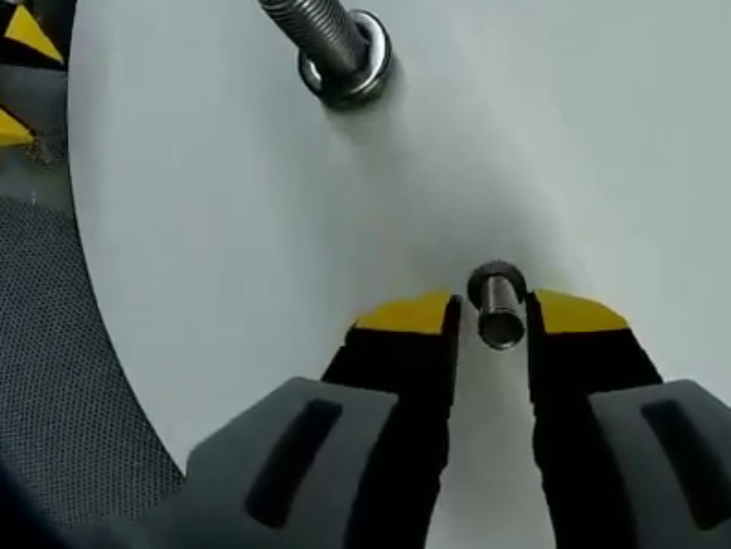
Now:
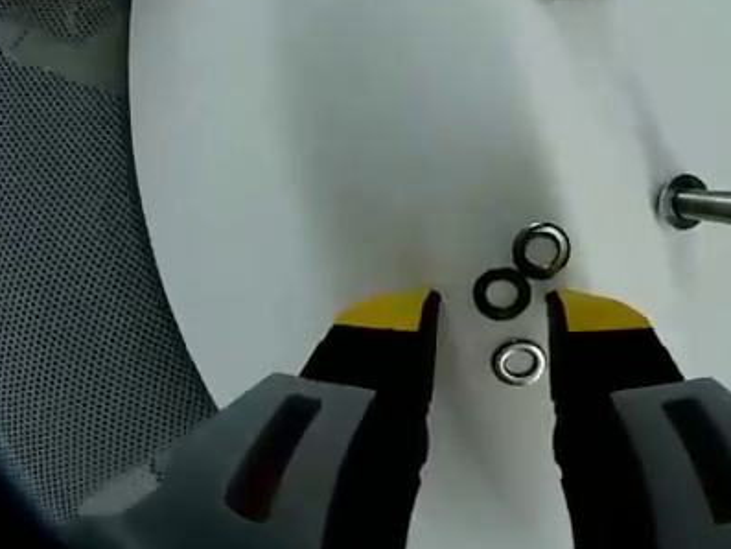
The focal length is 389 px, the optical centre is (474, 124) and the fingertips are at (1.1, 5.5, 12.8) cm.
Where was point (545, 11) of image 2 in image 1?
[339, 128]
